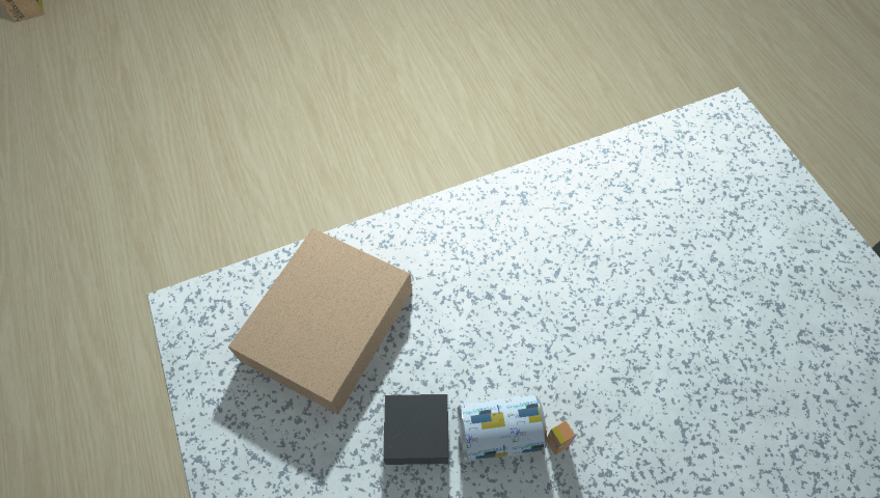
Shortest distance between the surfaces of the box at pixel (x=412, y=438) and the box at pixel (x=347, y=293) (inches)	2
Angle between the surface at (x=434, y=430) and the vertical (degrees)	90
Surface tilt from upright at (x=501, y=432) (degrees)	68
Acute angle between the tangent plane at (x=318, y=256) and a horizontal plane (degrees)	0
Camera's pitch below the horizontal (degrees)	61
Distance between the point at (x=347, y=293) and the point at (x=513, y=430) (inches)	12
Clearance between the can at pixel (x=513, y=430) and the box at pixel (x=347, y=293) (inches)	6
